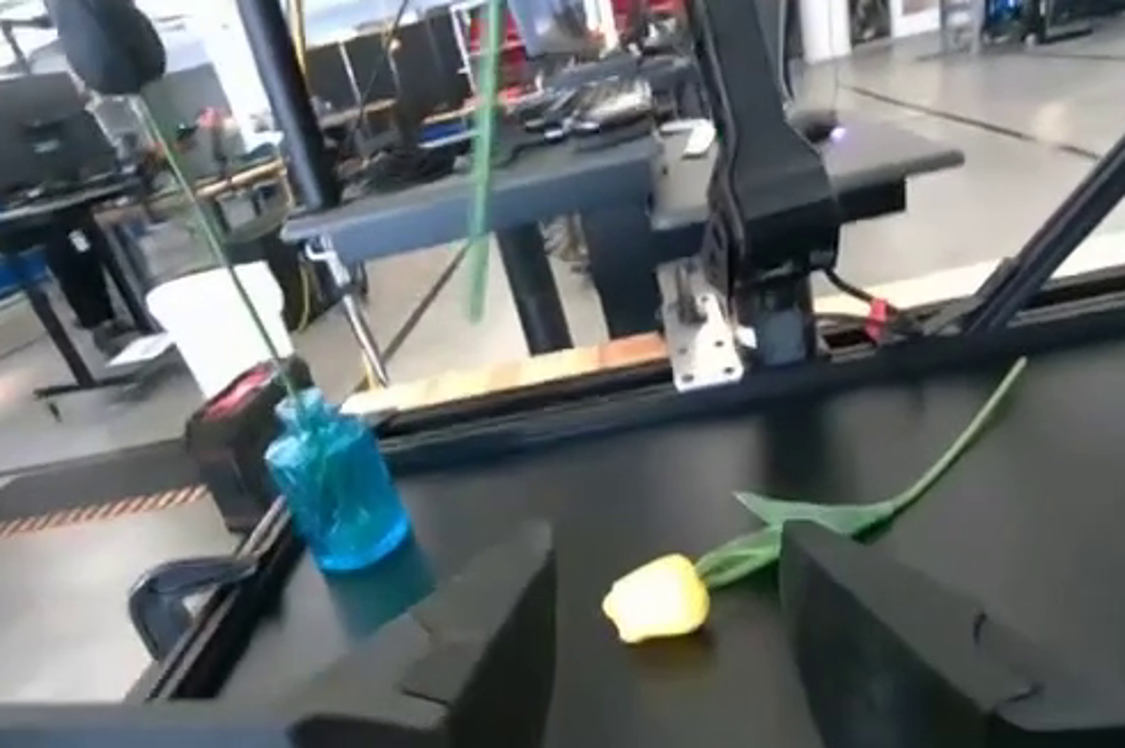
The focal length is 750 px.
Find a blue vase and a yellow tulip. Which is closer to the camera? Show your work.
Blue vase: at (327, 462), depth ≈ 44.3 cm
Yellow tulip: at (657, 600), depth ≈ 34.6 cm
Compare the depths: 34.6 < 44.3
Closer to the camera: yellow tulip
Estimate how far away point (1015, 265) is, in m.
0.504
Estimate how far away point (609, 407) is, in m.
0.555
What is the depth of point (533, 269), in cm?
222.0
